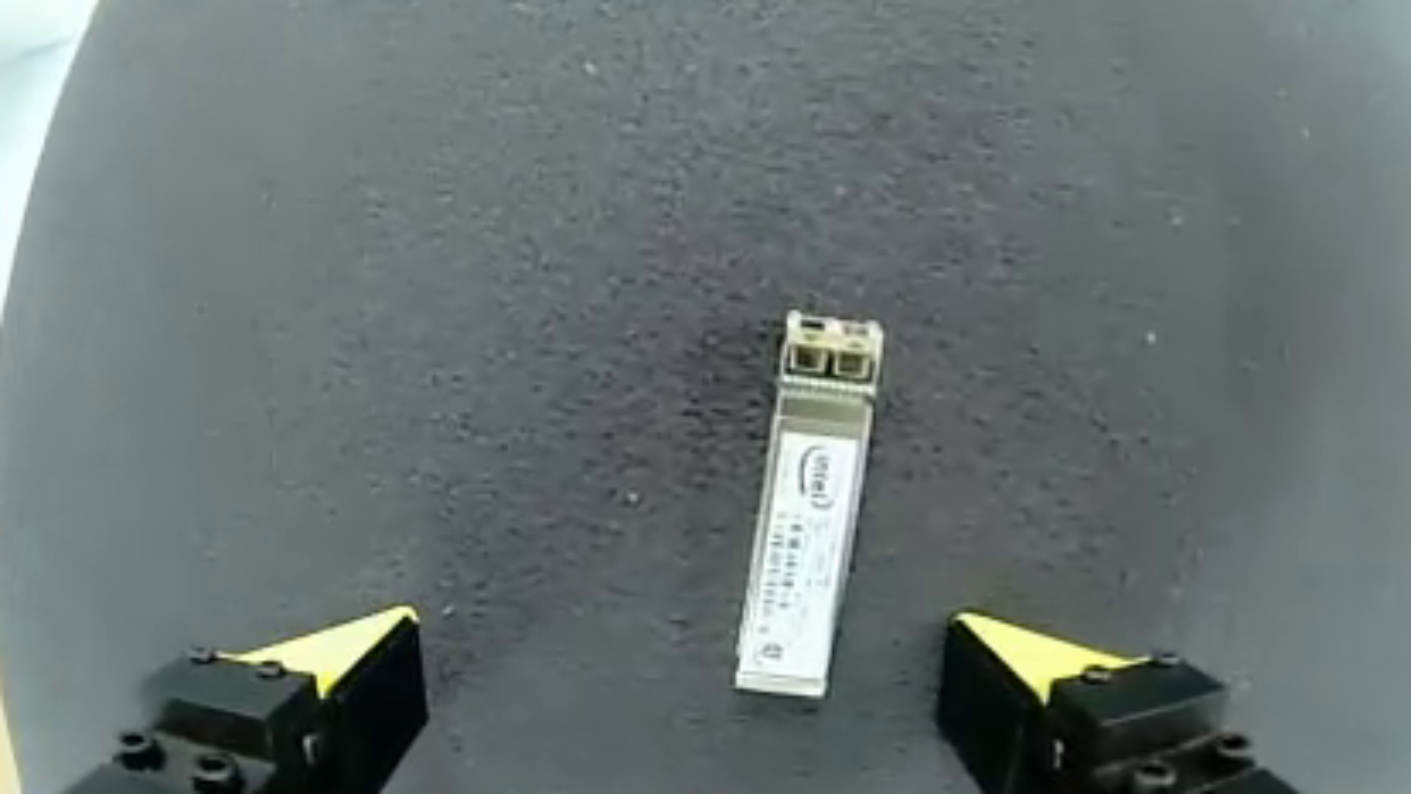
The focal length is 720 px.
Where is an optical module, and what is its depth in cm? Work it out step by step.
Pixel: (806, 502)
Edge pixels: (760, 500), (858, 514)
Size in pixels = sqrt((858 - 760)^2 + (514 - 500)^2) = 99 px
Real size: about 1.4 cm
Distance from the camera = focal length * real size / size in pixels = 720 * 1.4 / 99 = 10.2 cm
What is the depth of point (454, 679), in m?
0.111
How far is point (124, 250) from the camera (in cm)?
12.6
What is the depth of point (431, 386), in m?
0.115
